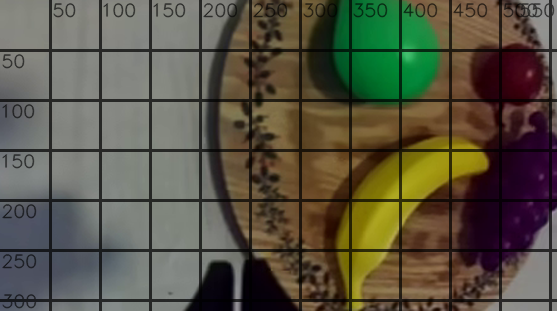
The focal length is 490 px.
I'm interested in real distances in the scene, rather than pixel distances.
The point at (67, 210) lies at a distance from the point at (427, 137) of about 265 mm.
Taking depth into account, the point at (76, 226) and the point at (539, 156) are 339 mm apart.
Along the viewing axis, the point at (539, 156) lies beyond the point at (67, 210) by 76 mm.
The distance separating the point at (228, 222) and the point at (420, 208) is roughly 150 mm.
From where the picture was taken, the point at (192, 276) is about 294 mm away.
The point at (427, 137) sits 368 mm from the camera.
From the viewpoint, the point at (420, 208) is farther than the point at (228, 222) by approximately 54 mm.
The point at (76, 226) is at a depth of 271 mm.
